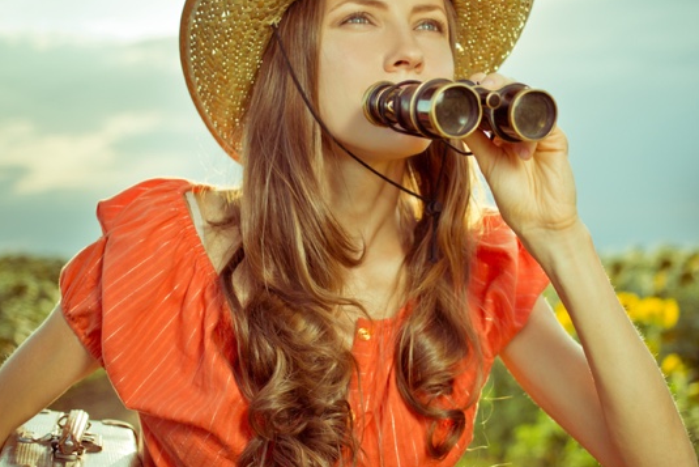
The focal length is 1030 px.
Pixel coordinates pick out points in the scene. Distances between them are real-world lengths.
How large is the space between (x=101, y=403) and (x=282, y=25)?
2.96m

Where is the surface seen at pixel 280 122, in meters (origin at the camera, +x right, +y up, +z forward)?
(-0.16, 0.26, 2.45)

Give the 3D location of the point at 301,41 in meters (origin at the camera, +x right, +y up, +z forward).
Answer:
(-0.11, 0.45, 2.39)

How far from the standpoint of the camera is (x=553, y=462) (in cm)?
507

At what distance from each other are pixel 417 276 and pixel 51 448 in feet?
3.03

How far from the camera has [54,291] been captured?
6.08 metres

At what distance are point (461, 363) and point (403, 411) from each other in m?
0.19

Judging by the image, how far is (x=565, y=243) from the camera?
2152mm

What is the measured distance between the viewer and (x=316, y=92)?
232 centimetres

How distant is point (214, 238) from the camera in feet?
8.26

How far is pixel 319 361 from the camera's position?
91.1 inches

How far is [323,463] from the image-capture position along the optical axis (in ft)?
7.37

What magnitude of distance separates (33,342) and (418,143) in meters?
1.01

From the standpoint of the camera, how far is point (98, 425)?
2.64 meters

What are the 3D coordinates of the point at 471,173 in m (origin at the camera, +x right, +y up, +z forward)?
(0.32, 0.16, 2.69)

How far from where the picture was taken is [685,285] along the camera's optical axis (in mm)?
5467

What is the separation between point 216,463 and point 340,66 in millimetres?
914

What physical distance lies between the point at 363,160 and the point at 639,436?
87cm
